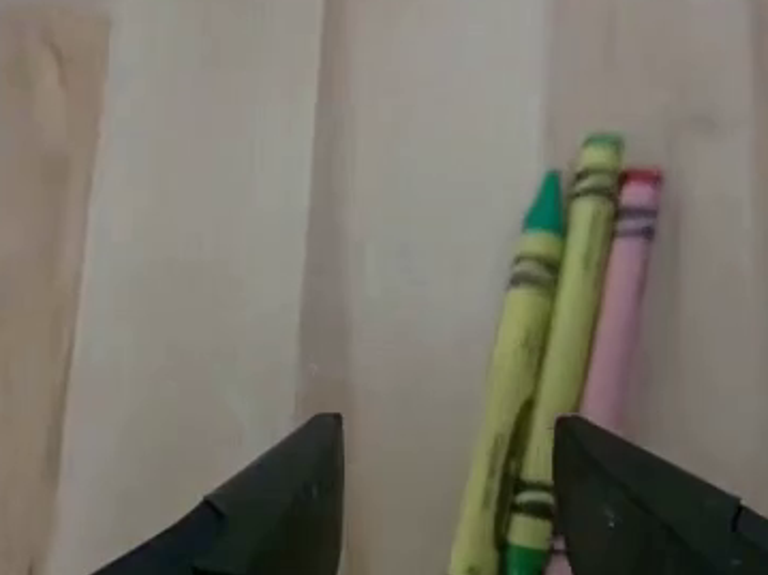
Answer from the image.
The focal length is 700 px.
[request] Measure the gap from the fingertips to the red crayon seen at <642, 180>. Reply in plain English.
[reply] 2.5 in away.
